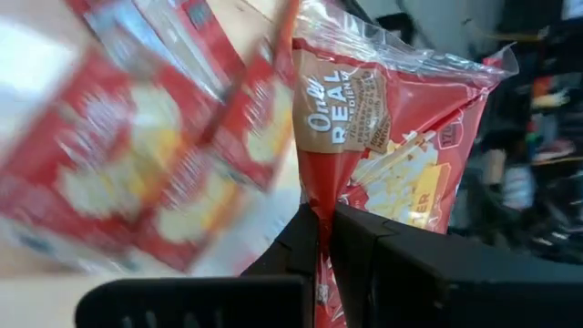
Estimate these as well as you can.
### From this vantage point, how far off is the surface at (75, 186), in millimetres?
Roughly 227 mm from the viewpoint.

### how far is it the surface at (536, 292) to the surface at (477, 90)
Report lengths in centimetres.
Around 13.4 cm, point to point.

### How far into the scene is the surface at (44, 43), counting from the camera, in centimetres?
Estimated at 20.6 cm.

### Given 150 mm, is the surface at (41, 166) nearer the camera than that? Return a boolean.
False

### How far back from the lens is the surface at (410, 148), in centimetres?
Estimated at 13.2 cm.

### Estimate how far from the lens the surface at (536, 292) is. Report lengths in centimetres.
Looks like 3.4 cm.

